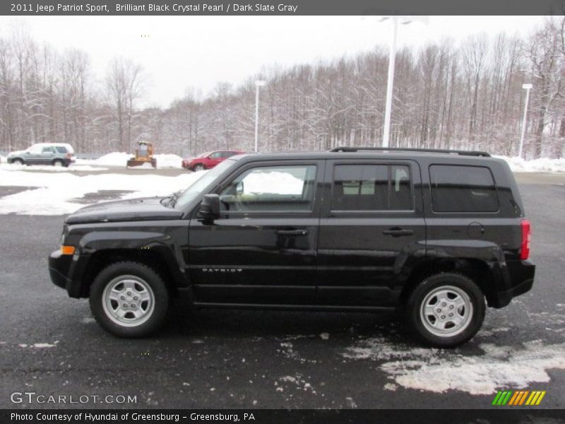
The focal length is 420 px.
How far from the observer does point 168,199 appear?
4.78m

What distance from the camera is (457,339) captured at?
3.87 metres

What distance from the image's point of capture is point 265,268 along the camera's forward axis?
3.82 metres

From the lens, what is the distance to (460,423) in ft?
9.21

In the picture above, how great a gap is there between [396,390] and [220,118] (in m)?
79.6

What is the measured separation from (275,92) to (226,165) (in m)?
72.4

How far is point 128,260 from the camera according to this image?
157 inches

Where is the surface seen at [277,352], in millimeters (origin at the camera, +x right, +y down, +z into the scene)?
(-41, 1251, 3740)

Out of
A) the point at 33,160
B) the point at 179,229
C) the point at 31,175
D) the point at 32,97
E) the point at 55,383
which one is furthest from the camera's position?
the point at 32,97

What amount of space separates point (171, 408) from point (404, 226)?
7.84 ft

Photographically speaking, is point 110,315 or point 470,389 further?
point 110,315

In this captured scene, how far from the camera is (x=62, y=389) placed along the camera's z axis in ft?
10.2

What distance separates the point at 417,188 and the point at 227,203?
1767 millimetres

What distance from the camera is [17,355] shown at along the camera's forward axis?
11.8 ft

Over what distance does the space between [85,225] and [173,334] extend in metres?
1.32

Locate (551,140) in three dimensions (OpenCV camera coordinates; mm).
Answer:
(31412, -8357, 49094)

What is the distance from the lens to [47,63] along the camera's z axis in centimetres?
5853

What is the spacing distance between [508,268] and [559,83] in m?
55.7

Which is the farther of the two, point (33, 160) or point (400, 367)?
point (33, 160)

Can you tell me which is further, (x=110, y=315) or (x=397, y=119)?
(x=397, y=119)

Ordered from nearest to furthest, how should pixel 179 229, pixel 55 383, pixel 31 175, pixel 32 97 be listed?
pixel 55 383 → pixel 179 229 → pixel 31 175 → pixel 32 97

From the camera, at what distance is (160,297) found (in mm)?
3877

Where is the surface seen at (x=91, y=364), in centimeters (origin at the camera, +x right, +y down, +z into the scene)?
(-157, 126, 346)
